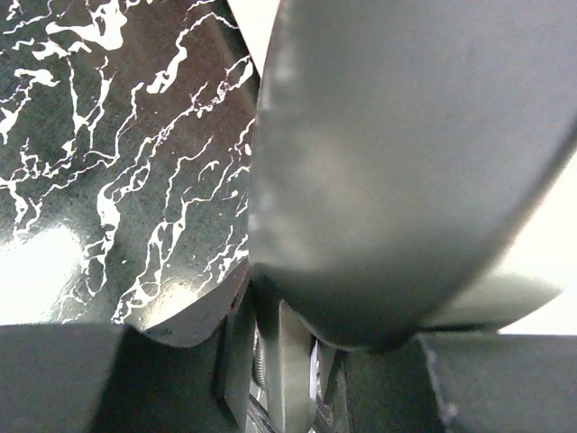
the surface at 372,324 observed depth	6.4 cm
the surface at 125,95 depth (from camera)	27.7 cm
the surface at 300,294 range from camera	8.1 cm
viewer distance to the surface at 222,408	7.5 cm
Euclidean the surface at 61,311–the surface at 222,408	24.8 cm
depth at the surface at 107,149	27.2 cm
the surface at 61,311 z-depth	26.3 cm
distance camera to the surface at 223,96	33.7 cm
